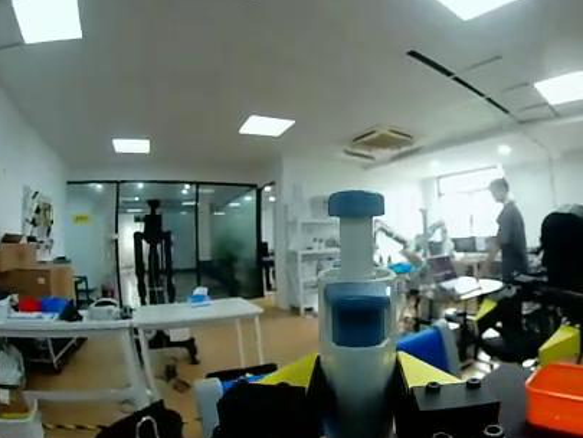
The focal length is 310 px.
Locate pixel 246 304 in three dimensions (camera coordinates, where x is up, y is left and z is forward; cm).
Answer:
(-55.5, 30.7, 195.4)

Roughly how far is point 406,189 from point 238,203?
11.263 feet

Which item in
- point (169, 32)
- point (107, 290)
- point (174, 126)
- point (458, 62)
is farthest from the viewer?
point (107, 290)

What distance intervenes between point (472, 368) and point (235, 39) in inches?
129.13

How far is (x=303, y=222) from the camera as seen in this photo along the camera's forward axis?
479.9 centimetres

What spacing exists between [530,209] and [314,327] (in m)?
4.141

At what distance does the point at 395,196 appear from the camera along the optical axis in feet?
19.021

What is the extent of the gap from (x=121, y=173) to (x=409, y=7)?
5430mm

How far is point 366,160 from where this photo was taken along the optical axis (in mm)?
5235

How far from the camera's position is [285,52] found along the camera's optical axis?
7.275 feet

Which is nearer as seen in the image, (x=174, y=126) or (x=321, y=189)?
(x=174, y=126)

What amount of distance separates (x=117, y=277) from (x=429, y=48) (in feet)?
18.884

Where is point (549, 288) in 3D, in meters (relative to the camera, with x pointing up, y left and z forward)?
(-0.074, -0.276, 0.238)

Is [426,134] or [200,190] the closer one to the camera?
[426,134]

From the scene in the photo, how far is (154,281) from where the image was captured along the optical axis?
9.207 feet

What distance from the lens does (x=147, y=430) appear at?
80.7 centimetres

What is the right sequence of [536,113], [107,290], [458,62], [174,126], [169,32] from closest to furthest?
[169,32]
[458,62]
[536,113]
[174,126]
[107,290]

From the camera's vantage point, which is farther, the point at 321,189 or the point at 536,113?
the point at 321,189

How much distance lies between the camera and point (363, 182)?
555.2 centimetres

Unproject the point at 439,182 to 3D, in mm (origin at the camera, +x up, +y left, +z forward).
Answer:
(836, -3145, 5993)

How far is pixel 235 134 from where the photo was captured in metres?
4.073

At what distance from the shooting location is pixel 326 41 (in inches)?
80.37

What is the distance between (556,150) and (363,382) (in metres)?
5.407
